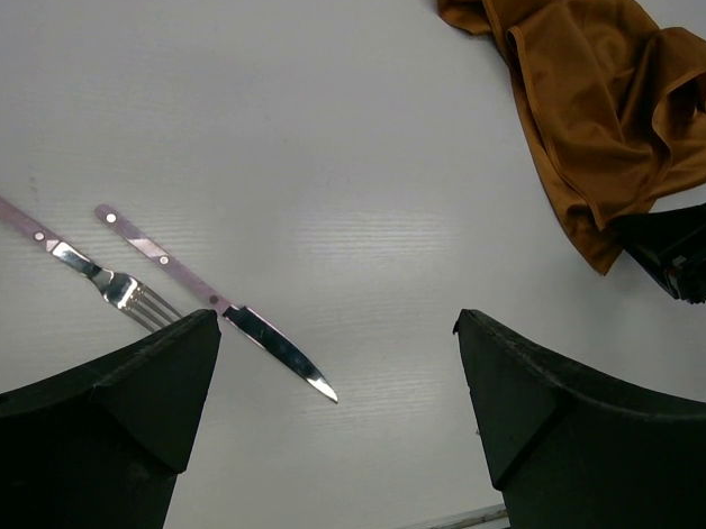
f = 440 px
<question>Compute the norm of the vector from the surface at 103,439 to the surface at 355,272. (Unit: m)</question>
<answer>0.306 meters</answer>
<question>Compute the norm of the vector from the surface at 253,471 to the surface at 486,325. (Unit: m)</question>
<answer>0.290 meters</answer>
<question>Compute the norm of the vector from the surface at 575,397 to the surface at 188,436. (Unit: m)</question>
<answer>0.100 meters</answer>
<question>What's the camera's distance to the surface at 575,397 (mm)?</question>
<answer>74 millimeters</answer>
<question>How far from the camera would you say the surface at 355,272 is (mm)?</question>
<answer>382 millimeters</answer>
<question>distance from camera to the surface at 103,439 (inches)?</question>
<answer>3.2 inches</answer>
